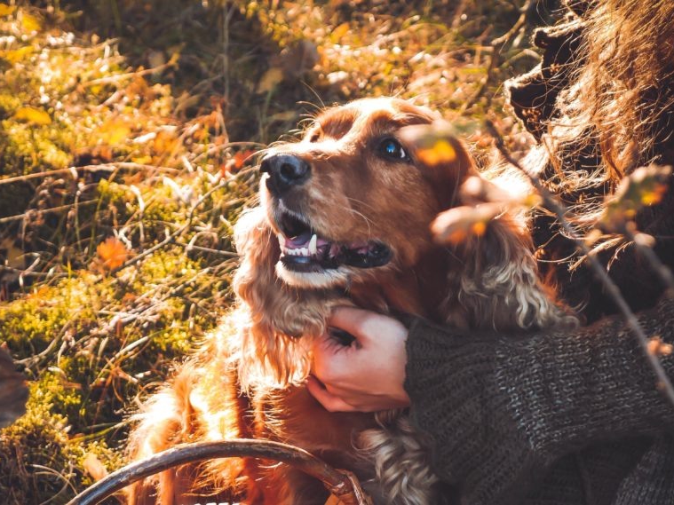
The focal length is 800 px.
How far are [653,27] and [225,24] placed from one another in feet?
7.70

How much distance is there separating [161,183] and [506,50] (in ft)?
5.34

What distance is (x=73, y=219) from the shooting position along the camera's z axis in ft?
10.1

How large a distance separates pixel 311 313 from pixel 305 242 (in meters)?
0.21

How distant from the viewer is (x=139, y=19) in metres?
3.94

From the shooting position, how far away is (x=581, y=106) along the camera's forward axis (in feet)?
6.77

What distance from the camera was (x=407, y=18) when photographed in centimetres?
400

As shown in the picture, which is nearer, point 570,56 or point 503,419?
point 503,419

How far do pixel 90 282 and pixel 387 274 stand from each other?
1.36 meters

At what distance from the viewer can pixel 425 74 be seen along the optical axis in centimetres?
357

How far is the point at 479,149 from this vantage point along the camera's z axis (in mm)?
2628

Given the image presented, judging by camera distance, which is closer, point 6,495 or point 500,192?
point 500,192

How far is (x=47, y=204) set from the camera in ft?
10.2

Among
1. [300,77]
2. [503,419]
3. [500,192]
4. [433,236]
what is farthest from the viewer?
[300,77]

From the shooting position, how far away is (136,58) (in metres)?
3.77

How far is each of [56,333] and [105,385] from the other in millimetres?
267

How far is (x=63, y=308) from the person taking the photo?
2.80 meters

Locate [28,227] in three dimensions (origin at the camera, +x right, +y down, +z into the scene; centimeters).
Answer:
(-117, -9, 306)

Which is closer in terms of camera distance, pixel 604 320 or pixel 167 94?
pixel 604 320

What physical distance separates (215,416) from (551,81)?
4.48 ft

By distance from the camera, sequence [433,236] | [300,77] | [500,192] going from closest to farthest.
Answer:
[500,192] < [433,236] < [300,77]

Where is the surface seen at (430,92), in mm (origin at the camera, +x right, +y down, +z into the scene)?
(388, -665, 3339)

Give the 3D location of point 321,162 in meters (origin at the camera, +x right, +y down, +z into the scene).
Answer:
(-0.04, -0.21, 1.88)
